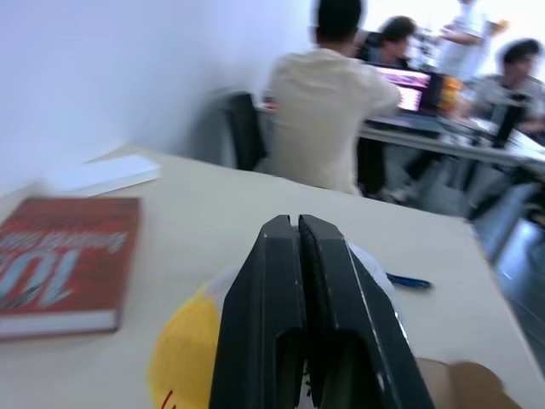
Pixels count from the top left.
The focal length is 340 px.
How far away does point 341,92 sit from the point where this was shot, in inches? Its depth is about 36.4 inches.
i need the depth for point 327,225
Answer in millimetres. Close to 87 millimetres.
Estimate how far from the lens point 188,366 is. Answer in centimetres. About 9.0 centimetres.
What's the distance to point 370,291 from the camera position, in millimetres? 64 millimetres, roughly.
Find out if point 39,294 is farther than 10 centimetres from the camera yes
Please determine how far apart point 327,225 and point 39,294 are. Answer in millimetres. Close to 352 millimetres.
